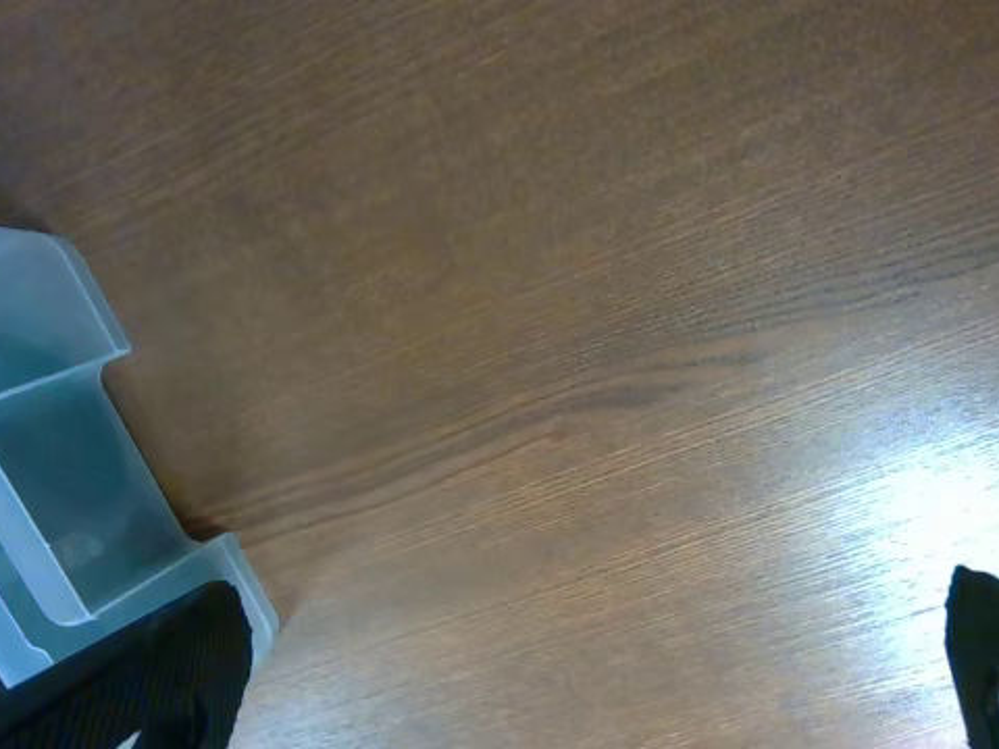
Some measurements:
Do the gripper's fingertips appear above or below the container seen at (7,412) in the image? below
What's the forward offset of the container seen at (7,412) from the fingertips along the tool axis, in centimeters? 16.6 centimeters
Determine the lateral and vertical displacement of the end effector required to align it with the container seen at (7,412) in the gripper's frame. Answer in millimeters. 229 millimeters to the left, then 57 millimeters down
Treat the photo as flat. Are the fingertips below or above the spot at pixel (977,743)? above
